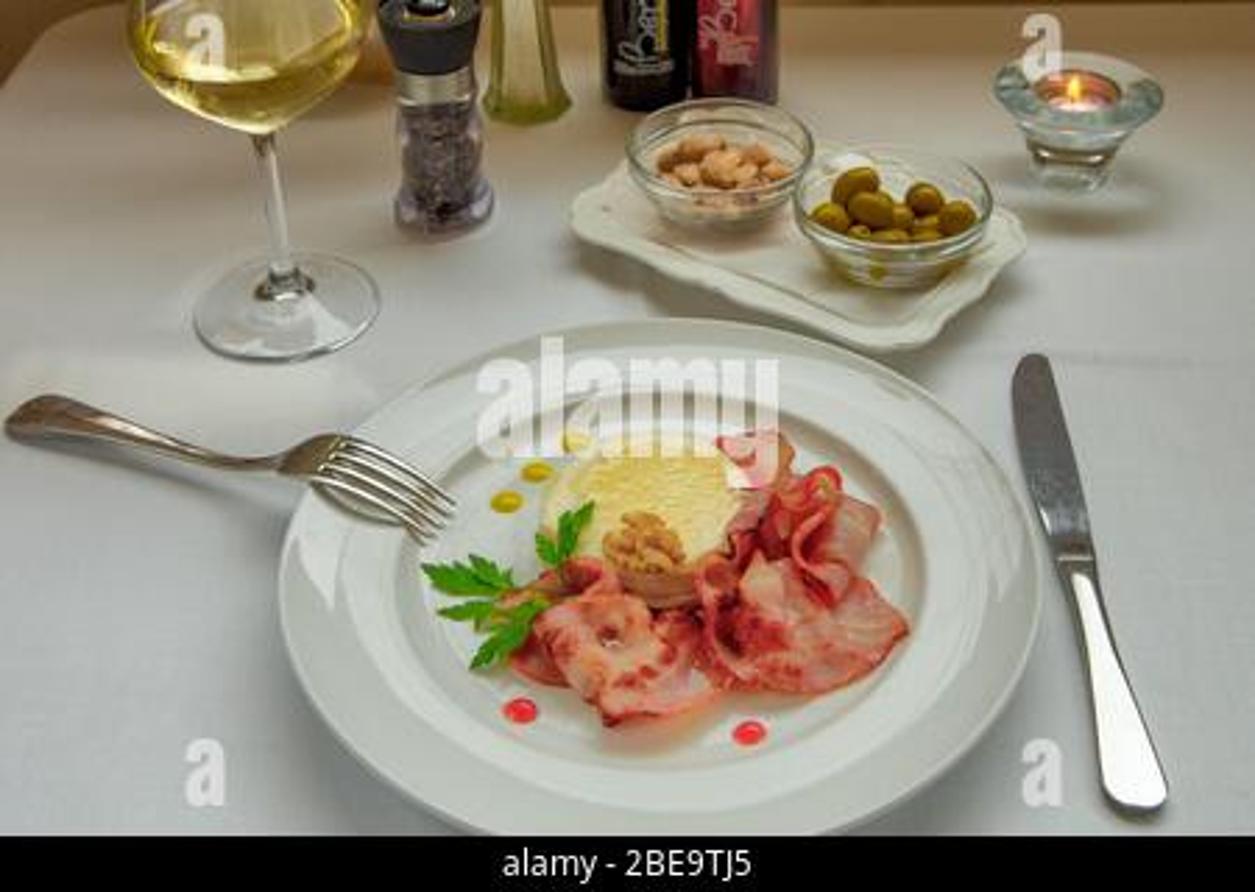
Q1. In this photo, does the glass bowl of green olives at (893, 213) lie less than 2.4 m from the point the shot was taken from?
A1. yep

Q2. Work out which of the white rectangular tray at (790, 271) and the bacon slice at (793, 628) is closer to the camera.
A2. the bacon slice

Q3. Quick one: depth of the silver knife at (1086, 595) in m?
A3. ~0.961 m

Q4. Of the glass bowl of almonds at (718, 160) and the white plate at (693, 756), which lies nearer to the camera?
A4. the white plate

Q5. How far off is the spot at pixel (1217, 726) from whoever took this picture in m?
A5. ~0.924 m

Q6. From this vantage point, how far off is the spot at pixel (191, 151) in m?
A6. ~1.267 m

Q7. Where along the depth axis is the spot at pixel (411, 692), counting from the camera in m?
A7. ~0.923 m

